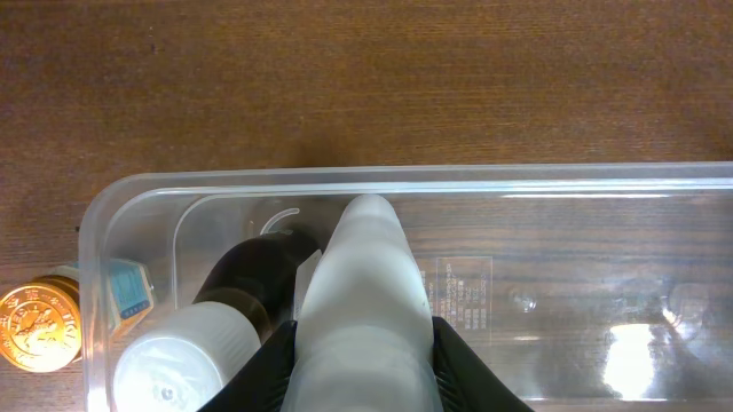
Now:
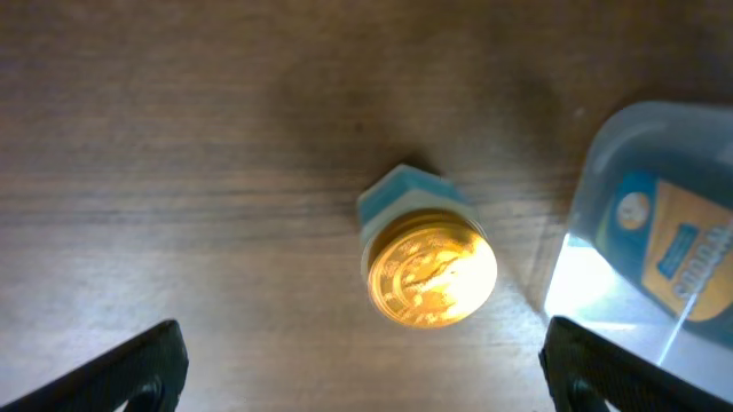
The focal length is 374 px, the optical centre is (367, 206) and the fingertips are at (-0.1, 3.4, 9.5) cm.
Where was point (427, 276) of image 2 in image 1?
[32, 323]
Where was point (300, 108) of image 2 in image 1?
[36, 218]
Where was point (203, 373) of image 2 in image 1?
out of view
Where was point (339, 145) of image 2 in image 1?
[65, 243]
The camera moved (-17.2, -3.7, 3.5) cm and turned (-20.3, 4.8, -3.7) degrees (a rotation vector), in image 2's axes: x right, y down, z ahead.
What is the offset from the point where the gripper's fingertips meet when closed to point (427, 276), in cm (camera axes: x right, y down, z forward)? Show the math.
Same point in image 1: (32, 323)
Lens distortion: small
With the camera's turn undone = (32, 323) rotated by (20.3, -4.8, 3.7) degrees = (-18, 167)
Disparity in x = -18 - 427 = -445 px
Pixels from centre = -18 - 367 = -385 px
Depth = (focal length * move right - pixels from centre * move ahead) / disparity = (374 * (-17.2) - (-385) * 3.5) / (-445) = (-6432.8 - (-1347.5)) / (-445) = -5085.3 / (-445) = 11.4 cm
Right of the camera = (x - centre x) * depth / focal length = (427 - 367) * 11.4 / 374 = 1.8 cm
Down from the camera = (y - centre y) * depth / focal length = (276 - 206) * 11.4 / 374 = 2.1 cm
Offset = (right, down, depth) - fingertips = (1.8, 2.1, 11.4) - (-0.1, 3.4, 9.5) = (1.9, -1.3, 1.9) cm
Between the fingers? no
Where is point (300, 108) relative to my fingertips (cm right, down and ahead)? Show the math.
Same point in image 1: (36, 218)
Lens distortion: small
With the camera's turn undone = (36, 218) rotated by (20.3, -4.8, 3.7) degrees = (-46, 49)
Disparity in x = -46 - 300 = -346 px
Pixels from centre = -46 - 367 = -413 px
Depth = (focal length * move right - pixels from centre * move ahead) / disparity = (374 * (-17.2) - (-413) * 3.5) / (-346) = (-6432.8 - (-1445.5)) / (-346) = -4987.3 / (-346) = 14.4 cm
Right of the camera = (x - centre x) * depth / focal length = (300 - 367) * 14.4 / 374 = -2.6 cm
Down from the camera = (y - centre y) * depth / focal length = (108 - 206) * 14.4 / 374 = -3.8 cm
Offset = (right, down, depth) - fingertips = (-2.6, -3.8, 14.4) - (-0.1, 3.4, 9.5) = (-2.5, -7.2, 4.9) cm
Between the fingers? no
